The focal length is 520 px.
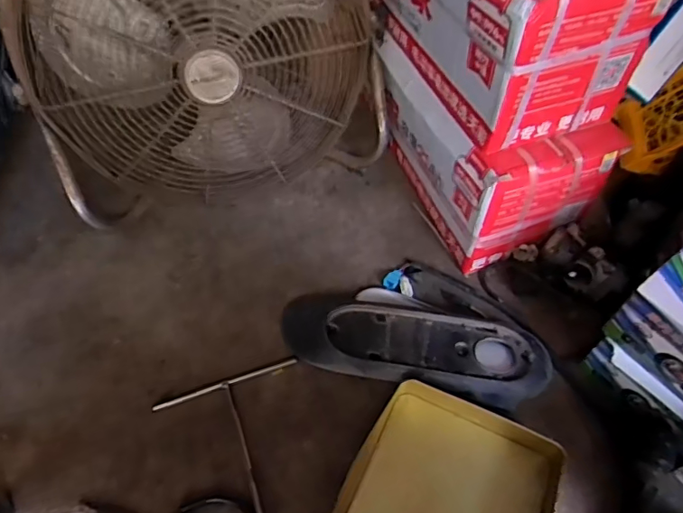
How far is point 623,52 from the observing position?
24.80 inches

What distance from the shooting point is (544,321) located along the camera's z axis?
32.37 inches

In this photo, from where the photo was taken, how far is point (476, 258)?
0.805m

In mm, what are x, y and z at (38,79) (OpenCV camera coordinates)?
(-363, -213, 626)

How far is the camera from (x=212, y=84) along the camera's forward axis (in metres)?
0.674

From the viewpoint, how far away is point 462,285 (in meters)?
0.836

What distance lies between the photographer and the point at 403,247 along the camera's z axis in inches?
35.13

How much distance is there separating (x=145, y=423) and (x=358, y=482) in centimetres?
29.3

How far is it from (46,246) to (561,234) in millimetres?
815

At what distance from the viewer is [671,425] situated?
25.69 inches

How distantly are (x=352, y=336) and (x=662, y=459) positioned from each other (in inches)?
16.00

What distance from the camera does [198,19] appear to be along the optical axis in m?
0.655

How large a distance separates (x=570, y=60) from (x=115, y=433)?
0.733m

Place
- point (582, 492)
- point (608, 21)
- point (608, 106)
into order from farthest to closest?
point (608, 106) > point (582, 492) > point (608, 21)

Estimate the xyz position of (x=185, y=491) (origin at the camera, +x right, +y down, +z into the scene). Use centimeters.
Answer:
(-19.3, 29.2, 64.8)

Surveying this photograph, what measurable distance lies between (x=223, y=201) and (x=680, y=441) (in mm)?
741

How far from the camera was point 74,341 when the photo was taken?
77.1 centimetres

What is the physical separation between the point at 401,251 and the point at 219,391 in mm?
374

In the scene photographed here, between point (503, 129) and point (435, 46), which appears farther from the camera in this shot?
point (435, 46)

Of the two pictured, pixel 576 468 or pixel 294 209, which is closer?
pixel 576 468

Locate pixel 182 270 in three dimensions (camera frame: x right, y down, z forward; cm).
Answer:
(-25.1, 2.2, 82.8)

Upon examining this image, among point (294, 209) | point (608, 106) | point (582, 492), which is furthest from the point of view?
point (294, 209)

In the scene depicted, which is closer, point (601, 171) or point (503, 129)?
point (503, 129)
